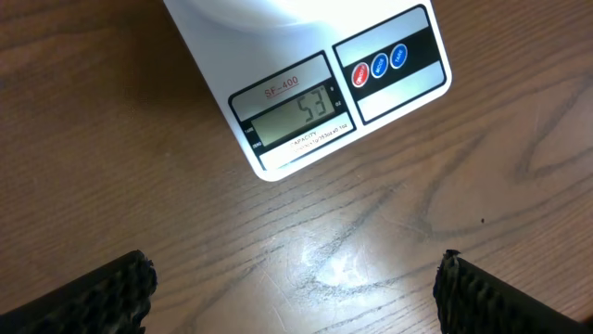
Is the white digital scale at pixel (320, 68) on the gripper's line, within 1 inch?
no
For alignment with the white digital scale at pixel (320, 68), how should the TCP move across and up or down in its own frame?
right: 0.5 inches; up: 1.8 inches
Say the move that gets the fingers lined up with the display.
right: 0.3 inches; up: 0.9 inches
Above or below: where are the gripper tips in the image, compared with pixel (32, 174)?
below
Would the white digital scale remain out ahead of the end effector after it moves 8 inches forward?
no
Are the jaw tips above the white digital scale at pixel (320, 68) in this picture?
no
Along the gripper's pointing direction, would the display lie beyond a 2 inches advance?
yes
